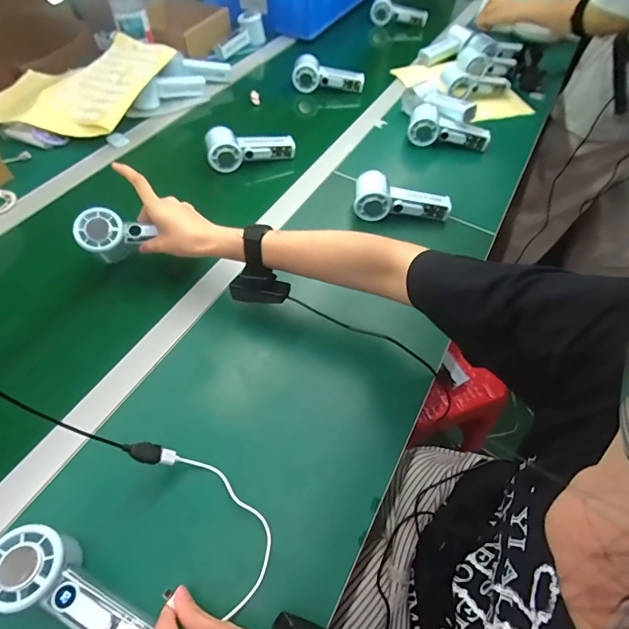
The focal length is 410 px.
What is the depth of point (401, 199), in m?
0.61
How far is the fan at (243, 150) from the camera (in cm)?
71.5
